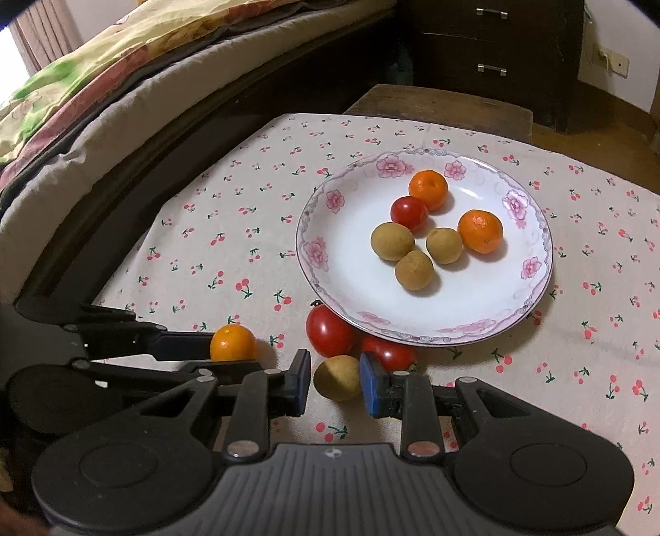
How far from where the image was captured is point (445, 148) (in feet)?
0.978

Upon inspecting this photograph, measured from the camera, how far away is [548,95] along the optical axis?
628 millimetres

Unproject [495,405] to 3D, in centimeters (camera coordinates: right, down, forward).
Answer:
(4.6, 3.4, 7.4)

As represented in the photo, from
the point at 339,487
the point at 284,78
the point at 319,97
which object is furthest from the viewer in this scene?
the point at 319,97

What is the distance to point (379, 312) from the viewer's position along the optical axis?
19.5 cm

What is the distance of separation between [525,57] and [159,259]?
3.371 ft

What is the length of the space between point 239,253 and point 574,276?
28.5 centimetres

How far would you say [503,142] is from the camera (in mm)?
283

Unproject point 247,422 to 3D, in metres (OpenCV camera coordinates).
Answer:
(-0.020, 0.032, 0.066)

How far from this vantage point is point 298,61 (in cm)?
43.5

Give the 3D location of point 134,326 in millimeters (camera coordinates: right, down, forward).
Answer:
(-119, 24, 156)

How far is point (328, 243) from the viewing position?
0.231 metres

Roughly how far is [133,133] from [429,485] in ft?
1.270

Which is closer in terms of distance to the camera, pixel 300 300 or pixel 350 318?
pixel 350 318

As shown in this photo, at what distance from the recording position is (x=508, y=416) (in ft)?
0.227

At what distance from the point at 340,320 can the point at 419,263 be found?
62mm

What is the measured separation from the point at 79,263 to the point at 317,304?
10.46 inches

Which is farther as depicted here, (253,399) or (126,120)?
(126,120)

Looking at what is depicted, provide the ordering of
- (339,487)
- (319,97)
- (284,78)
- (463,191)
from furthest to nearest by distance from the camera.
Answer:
(319,97), (284,78), (463,191), (339,487)

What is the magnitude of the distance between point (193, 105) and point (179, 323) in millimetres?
287

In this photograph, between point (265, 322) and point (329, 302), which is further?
point (265, 322)

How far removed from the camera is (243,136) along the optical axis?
1.300 feet

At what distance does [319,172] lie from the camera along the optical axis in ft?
1.029
